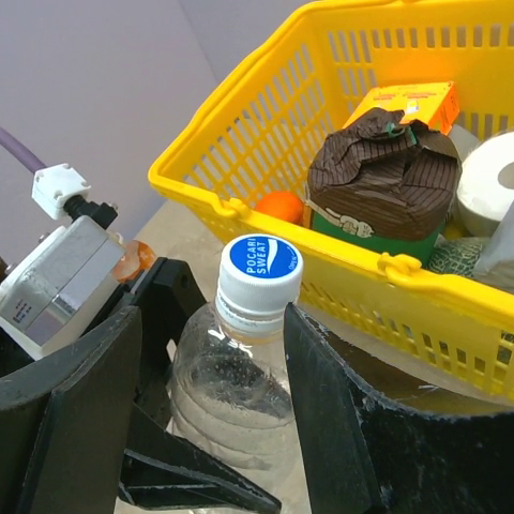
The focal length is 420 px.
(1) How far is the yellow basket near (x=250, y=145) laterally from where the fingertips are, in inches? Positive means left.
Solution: -1.8
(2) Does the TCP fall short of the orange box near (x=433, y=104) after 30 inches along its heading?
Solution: nope
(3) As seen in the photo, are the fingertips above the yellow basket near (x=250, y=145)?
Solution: nope
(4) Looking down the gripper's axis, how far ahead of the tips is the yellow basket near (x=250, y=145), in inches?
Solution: 14.7
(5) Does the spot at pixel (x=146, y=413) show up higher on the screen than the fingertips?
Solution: nope
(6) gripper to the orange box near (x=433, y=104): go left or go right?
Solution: right
